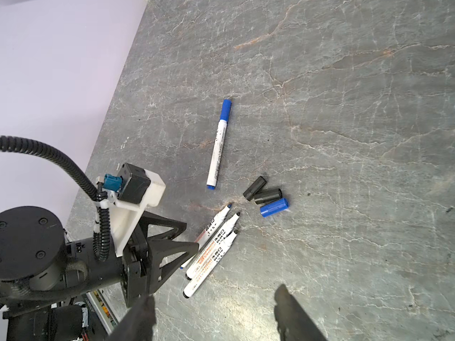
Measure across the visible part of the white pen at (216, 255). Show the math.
Actual span ~ 12.2 cm
Edges: (184, 296), (237, 230)
Span in the image = sqrt((237 - 184)**2 + (296 - 230)**2) = 85 px
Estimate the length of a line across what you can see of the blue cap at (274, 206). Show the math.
Actual span ~ 3.5 cm
Edges: (260, 212), (287, 202)
Span in the image = sqrt((287 - 260)**2 + (212 - 202)**2) = 29 px
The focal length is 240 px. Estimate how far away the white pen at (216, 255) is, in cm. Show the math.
Depth = focal length * actual span / span in the image = 240 * 12.2 / 85 = 34.4 cm
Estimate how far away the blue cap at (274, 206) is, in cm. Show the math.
Depth = focal length * actual span / span in the image = 240 * 3.5 / 29 = 29.0 cm
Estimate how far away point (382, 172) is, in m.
0.246
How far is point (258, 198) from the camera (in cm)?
31.0
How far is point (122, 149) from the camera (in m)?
0.580
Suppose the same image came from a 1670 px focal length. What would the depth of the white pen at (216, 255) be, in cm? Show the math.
Depth = focal length * actual span / span in the image = 1670 * 12.2 / 85 = 239.7 cm
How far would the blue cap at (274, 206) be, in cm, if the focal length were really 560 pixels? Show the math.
Depth = focal length * actual span / span in the image = 560 * 3.5 / 29 = 67.6 cm
